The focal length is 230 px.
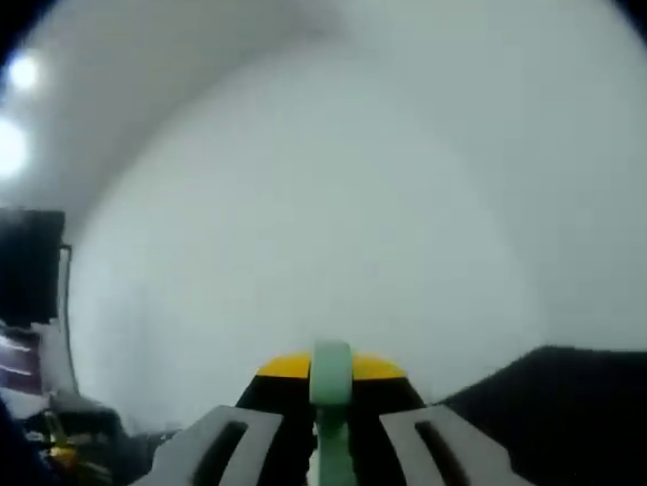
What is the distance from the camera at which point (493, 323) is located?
1.319 feet

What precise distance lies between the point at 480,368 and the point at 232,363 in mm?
639

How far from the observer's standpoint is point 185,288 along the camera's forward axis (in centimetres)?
69.1

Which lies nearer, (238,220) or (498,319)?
(498,319)

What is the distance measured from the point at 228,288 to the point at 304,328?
25.8 cm

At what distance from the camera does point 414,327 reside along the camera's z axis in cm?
46.3

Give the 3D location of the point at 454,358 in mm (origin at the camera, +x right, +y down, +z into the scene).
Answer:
(287, 254, 413)

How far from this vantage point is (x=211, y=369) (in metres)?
0.585

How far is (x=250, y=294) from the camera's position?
0.605 metres

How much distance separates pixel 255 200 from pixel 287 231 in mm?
161

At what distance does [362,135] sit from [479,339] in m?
0.622

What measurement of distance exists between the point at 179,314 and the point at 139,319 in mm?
320

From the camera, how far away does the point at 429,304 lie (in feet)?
1.529

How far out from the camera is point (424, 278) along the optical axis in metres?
0.485

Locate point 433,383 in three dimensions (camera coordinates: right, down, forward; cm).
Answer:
(24.0, 30.9, 41.0)

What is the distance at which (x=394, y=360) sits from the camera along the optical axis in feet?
1.496

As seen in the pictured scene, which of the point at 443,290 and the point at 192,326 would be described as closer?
the point at 443,290

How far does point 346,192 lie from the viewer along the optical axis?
599mm

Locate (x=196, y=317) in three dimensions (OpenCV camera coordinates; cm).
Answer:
(-40.9, 23.6, 64.7)

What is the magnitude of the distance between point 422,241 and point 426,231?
0.085ft
